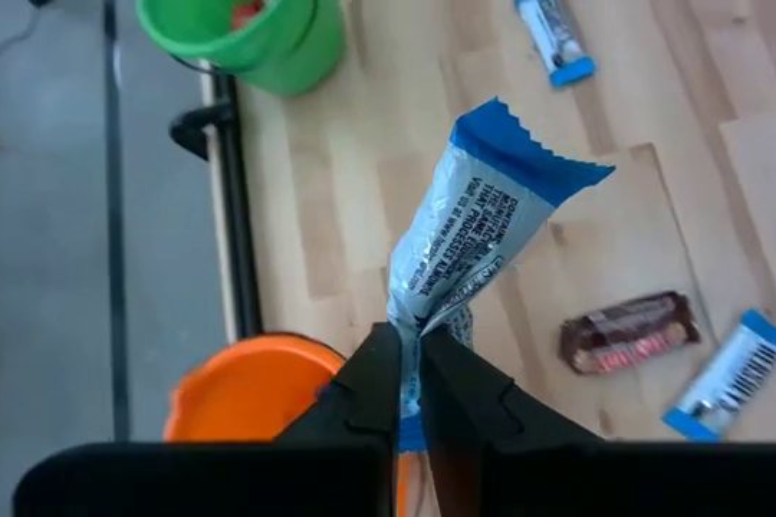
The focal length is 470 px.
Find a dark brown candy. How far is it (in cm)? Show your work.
Pixel: (620, 335)
Endpoints: (617, 305), (635, 364)
Size in pixels = √((635 − 617)² + (364 − 305)²) = 62 px
Actual size ≈ 4.2 cm
Depth = focal length × actual size ÷ size in pixels = 470 × 4.2 ÷ 62 = 31.8 cm
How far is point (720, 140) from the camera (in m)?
0.338
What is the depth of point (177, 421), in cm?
30.8
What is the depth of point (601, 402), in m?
0.341
